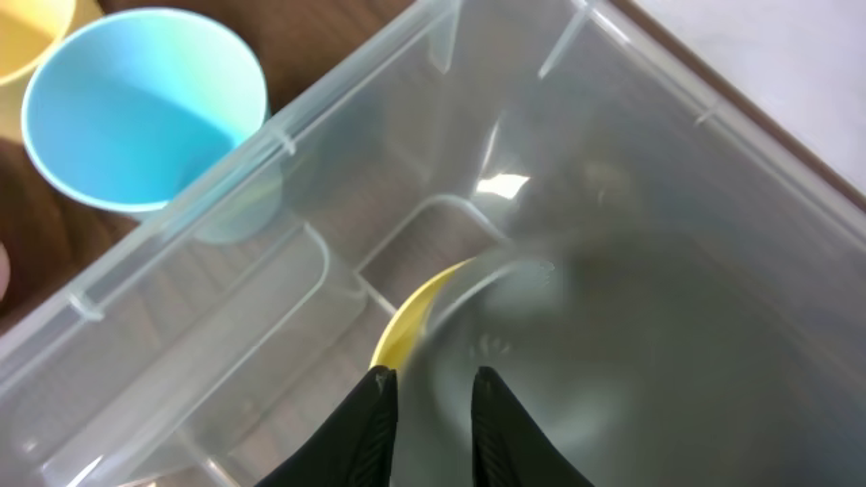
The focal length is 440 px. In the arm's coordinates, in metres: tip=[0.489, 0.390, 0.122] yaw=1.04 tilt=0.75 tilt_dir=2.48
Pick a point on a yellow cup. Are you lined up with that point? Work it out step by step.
Yellow cup: pixel (25, 48)
Going straight down, the gripper lands at: (400, 391)
Error right in the image ≈ -0.167 m
Error up in the image ≈ 0.140 m
Image right, in the arm's axes = (cos(yaw), sin(yaw)) = (cos(1.04), sin(1.04)) = (0.506, 0.862)
Image up, in the arm's axes = (-sin(yaw), cos(yaw)) = (-0.862, 0.506)
Move = error right × image right + error up × image up = -0.167 × (0.506, 0.862) + 0.140 × (-0.862, 0.506) = (-0.205, -0.073) m
New position = tip + move = (0.489, 0.390) + (-0.205, -0.073) = (0.284, 0.317) m
Distance to move = √((-0.205)² + (-0.073)²) = 0.218 m
Lined up (within 0.02 m)? 0.218 ≥ 0.02, so no
